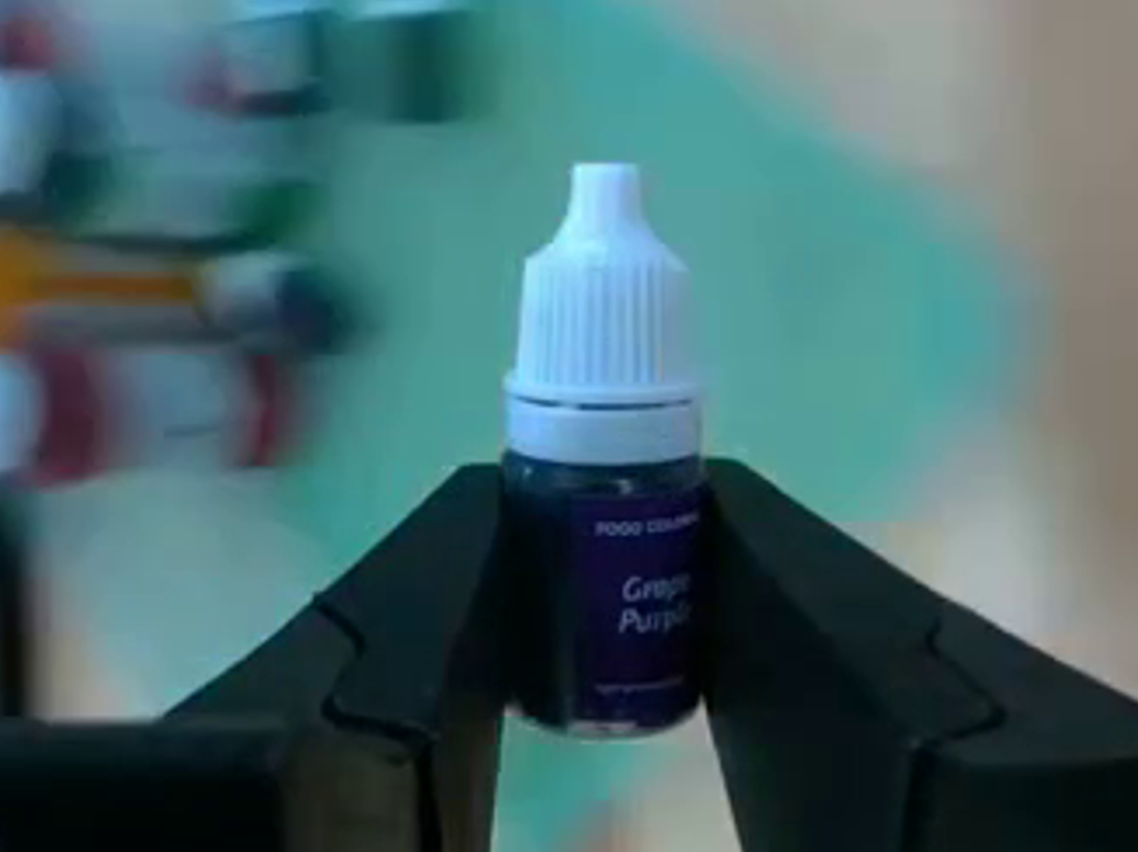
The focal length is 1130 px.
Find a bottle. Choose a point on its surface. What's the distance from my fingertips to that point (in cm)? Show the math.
Where the fingertips would meet: pixel (610, 520), depth ≈ 11.0 cm
Bottle: pixel (603, 384), depth ≈ 9.3 cm
Ahead = object depth - fingertip depth = 9.3 - 11.0 = -1.7 cm
Right of the fingertips ≈ -0.2 cm
Down from the fingertips ≈ -1.4 cm
Straight-line distance = √(ahead² + right² + down²) = √((-1.7)² + (-0.2)² + (-1.4)²) = 2.2 cm
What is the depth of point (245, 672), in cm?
6.6
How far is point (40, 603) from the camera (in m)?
0.381
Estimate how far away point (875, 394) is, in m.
0.220
